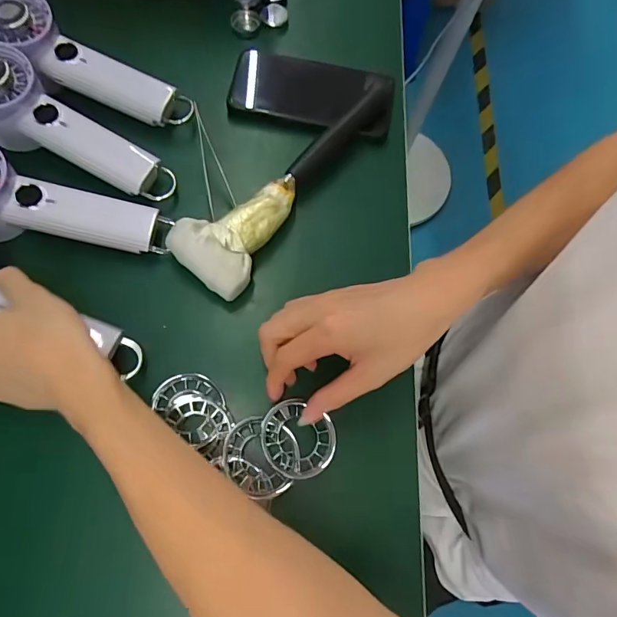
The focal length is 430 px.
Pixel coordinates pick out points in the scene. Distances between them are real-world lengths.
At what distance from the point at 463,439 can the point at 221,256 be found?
244 millimetres

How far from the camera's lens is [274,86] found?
0.431 m

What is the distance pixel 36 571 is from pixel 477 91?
1.688 meters

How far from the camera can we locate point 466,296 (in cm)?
30.5

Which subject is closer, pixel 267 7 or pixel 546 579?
pixel 546 579

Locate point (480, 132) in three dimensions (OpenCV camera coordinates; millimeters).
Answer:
(551, -566, 1443)

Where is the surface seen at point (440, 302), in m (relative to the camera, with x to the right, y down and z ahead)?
(0.090, -0.004, 0.301)

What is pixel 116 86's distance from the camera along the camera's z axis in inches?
15.58

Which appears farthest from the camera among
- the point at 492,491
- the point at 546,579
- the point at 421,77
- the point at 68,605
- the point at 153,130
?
the point at 421,77

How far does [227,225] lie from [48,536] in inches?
17.47

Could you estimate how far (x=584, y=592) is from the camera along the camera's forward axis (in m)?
0.236

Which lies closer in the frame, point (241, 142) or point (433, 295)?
point (433, 295)

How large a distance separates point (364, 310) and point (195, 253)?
5.66 inches

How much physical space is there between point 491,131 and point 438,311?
138.0 cm

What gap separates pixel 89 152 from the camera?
36.3 cm

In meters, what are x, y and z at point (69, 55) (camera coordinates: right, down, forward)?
(-0.214, -0.225, 0.377)

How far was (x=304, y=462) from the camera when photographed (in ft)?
1.050

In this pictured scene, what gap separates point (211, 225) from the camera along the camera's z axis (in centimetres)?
33.9

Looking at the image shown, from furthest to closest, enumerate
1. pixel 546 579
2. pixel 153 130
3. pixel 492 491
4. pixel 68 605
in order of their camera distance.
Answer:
pixel 68 605, pixel 153 130, pixel 492 491, pixel 546 579

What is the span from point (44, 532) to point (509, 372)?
535mm

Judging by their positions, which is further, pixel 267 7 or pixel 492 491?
pixel 267 7

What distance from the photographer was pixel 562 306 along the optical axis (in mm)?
270

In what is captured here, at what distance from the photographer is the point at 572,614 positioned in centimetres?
24.6
